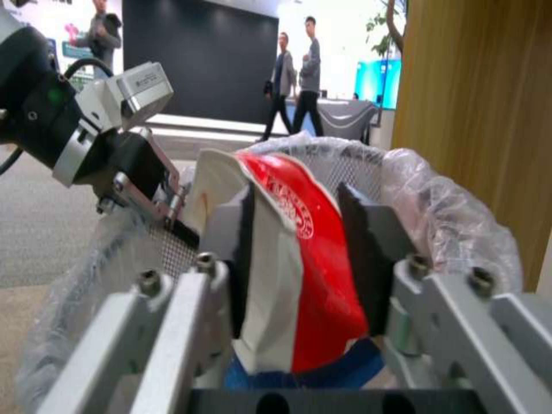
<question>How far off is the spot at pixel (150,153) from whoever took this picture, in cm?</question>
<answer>21.4</answer>
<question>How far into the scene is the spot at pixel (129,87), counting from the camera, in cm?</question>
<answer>21.7</answer>
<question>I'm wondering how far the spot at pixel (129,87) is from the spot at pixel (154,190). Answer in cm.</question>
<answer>6.3</answer>
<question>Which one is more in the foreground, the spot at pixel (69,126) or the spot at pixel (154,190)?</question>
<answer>spot at pixel (69,126)</answer>
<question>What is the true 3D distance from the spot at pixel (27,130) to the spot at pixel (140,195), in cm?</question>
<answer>7.4</answer>
